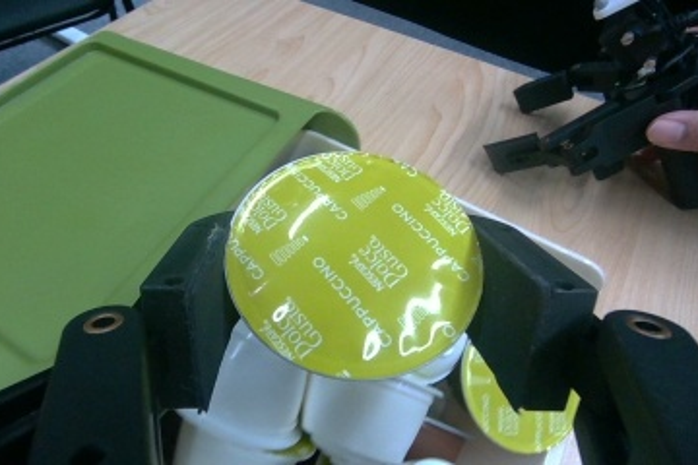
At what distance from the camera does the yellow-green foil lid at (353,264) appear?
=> about 7.5 cm
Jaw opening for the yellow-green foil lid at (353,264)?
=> about 5.1 cm
